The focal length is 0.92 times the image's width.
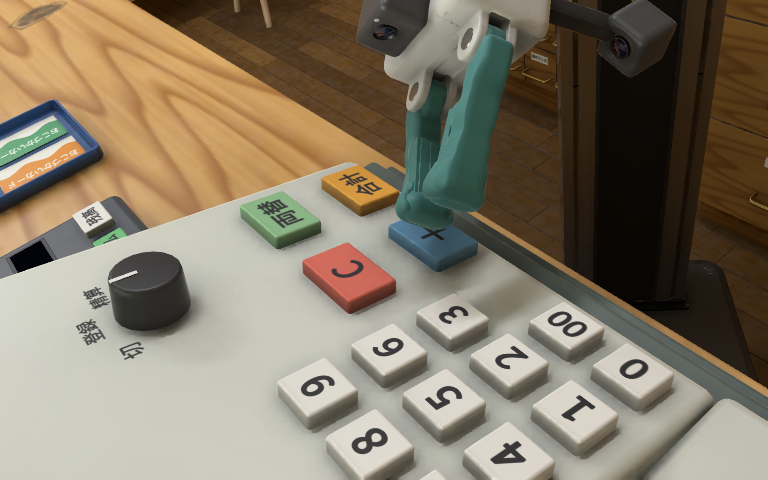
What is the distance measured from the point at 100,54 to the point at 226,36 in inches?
97.02

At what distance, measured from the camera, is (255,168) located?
2.103 feet

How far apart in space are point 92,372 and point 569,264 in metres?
1.133

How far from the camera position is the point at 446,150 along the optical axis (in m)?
0.279

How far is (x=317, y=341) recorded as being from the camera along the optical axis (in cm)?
28.5

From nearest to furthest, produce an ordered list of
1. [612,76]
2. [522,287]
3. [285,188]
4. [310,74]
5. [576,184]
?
1. [522,287]
2. [285,188]
3. [612,76]
4. [576,184]
5. [310,74]

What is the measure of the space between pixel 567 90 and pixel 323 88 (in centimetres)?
176.8

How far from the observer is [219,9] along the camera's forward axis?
3.478 m

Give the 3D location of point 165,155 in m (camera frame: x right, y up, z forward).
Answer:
(-0.213, 0.082, 0.686)

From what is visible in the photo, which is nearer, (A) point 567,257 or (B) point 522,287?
(B) point 522,287

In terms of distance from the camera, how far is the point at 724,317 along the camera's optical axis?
130.9cm

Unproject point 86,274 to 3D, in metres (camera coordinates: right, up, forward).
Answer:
(-0.135, -0.016, 0.320)

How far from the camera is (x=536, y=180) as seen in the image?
2.080 meters

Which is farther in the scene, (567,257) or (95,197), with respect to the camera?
(567,257)

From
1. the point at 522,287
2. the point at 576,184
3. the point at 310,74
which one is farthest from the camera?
the point at 310,74

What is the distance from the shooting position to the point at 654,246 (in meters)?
1.251

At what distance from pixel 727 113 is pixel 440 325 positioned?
4.990 feet

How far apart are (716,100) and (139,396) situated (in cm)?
160.2

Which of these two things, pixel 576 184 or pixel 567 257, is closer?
pixel 576 184

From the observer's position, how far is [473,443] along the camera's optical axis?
242 mm

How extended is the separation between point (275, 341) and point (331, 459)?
6.4 cm

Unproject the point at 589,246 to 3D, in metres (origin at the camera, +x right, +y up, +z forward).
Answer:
(0.370, -0.012, 1.270)

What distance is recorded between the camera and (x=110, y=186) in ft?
2.179
